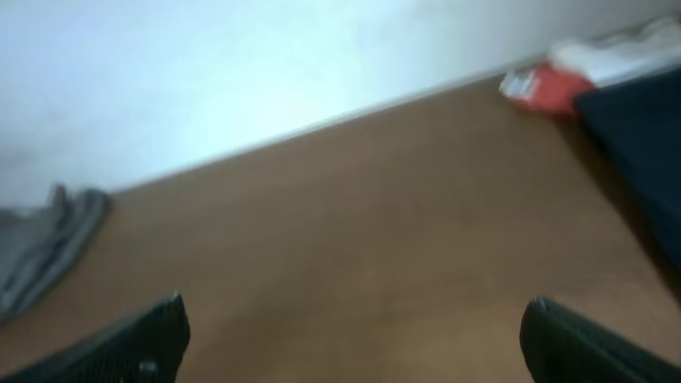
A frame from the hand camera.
Compared with the jaws, is the navy cloth at (x=646, y=115) on the left or the right?

right

Looking at this photo, what's the depth of the navy cloth at (x=646, y=115) (inches)?

14.7 inches

